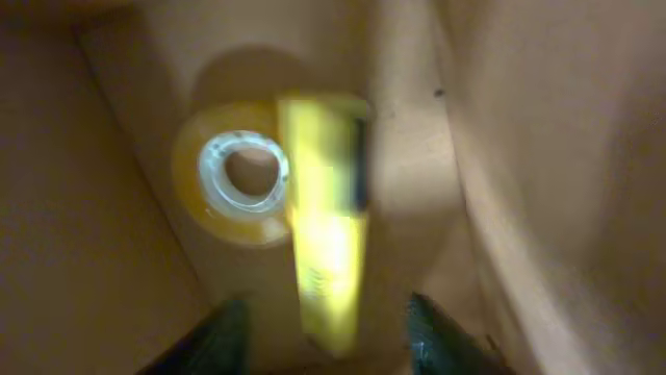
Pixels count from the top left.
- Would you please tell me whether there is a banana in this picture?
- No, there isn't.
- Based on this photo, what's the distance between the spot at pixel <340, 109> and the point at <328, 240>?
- 4.8 centimeters
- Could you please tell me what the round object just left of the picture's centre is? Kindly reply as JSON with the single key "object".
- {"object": "roll of tape"}
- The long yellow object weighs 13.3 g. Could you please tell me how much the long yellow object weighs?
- The long yellow object weighs 13.3 g.
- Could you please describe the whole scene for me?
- The camera looks down into what appears to be a brown cardboard box. A roll of translucent, yellowish tape lies beside a blurry, long yellow object with a dark patch on it. Two dark, out-of-focus gripper tips show at the bottom edge.
